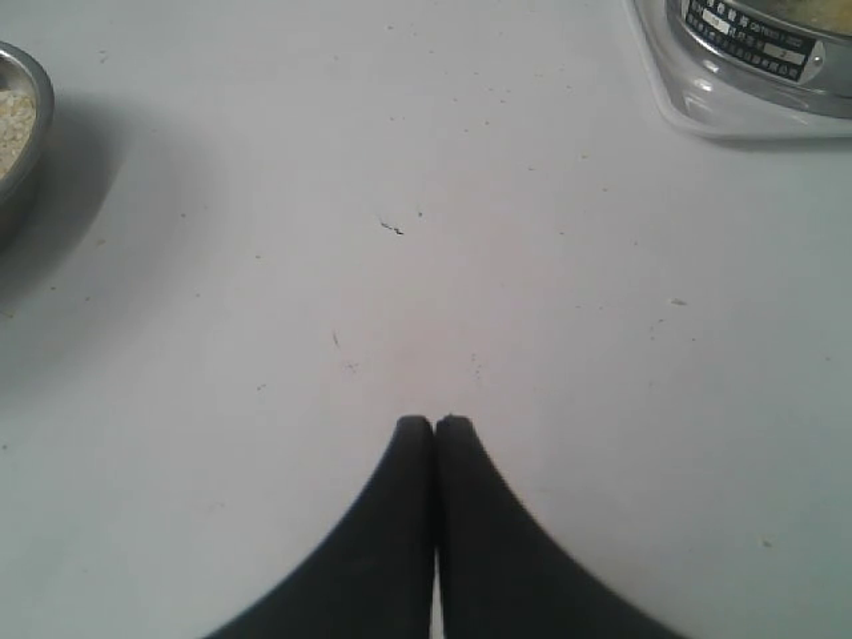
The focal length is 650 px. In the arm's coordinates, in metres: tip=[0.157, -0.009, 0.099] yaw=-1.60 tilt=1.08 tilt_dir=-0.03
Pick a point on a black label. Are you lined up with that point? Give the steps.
Black label: at (770, 49)
Where the gripper would land if it went straight down: (426, 626)
Gap right in the image ≈ 0.179 m
Gap up in the image ≈ 0.269 m
Image right, in the arm's axes = (cos(yaw), sin(yaw)) = (cos(-1.60), sin(-1.60)) = (-0.029, -1.000)
Image up, in the arm's axes = (-sin(yaw), cos(yaw)) = (1.000, -0.029)
Move = gap right * image right + gap up * image up = 0.179 * (-0.029, -1.000) + 0.269 * (1.000, -0.029) = (0.264, -0.187) m
Target = tip + move = (0.157, -0.009) + (0.264, -0.187) = (0.421, -0.196) m
Length of the move = sqrt(0.264^2 + (-0.187)^2) = 0.324 m
Lined up (within 0.02 m)? 0.324 >= 0.02, so no
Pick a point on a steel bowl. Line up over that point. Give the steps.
Steel bowl: at (21, 73)
Where the gripper would land if it went straight down: (426, 626)
Gap right in the image ≈ -0.219 m
Gap up in the image ≈ 0.267 m
Image right, in the arm's axes = (cos(yaw), sin(yaw)) = (cos(-1.60), sin(-1.60)) = (-0.029, -1.000)
Image up, in the arm's axes = (-sin(yaw), cos(yaw)) = (1.000, -0.029)
Move = gap right * image right + gap up * image up = -0.219 * (-0.029, -1.000) + 0.267 * (1.000, -0.029) = (0.273, 0.211) m
Target = tip + move = (0.157, -0.009) + (0.273, 0.211) = (0.430, 0.202) m
Length of the move = sqrt(0.273^2 + 0.211^2) = 0.345 m
Lined up before the move (within 0.02 m)? 0.345 >= 0.02, so no
